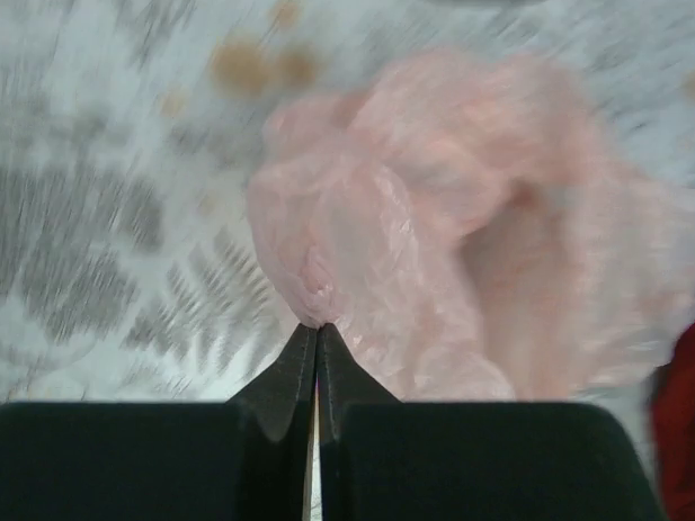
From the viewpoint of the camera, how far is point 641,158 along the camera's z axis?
1.615 feet

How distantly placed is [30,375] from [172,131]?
16.4cm

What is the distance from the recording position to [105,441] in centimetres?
3.2

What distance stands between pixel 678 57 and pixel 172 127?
1.732ft

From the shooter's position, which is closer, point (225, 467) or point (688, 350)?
point (225, 467)

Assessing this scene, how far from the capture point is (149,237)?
28.8 centimetres

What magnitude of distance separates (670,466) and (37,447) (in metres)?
0.586

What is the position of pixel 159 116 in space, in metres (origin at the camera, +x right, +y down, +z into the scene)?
(-0.116, -0.089, 0.293)

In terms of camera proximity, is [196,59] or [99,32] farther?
[196,59]

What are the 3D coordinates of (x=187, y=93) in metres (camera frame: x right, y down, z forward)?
(-0.101, -0.105, 0.301)

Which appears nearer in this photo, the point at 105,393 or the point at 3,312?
the point at 3,312

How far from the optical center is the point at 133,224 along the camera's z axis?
28.5cm

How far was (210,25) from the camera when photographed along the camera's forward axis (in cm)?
30.9

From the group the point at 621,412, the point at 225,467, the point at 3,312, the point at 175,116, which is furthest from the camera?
the point at 621,412

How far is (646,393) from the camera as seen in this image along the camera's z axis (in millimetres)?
481

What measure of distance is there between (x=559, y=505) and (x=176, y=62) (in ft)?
1.069

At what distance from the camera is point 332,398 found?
86 mm

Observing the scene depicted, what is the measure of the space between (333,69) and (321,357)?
284 mm

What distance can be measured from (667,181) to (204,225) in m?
0.470

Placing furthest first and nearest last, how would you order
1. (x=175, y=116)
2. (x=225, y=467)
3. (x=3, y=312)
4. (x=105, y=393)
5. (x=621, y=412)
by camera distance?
(x=621, y=412)
(x=175, y=116)
(x=105, y=393)
(x=3, y=312)
(x=225, y=467)

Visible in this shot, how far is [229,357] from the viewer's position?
1.007 feet

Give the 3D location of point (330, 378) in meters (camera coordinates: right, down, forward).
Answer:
(-0.003, 0.024, 0.096)

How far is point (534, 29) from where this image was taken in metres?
0.435
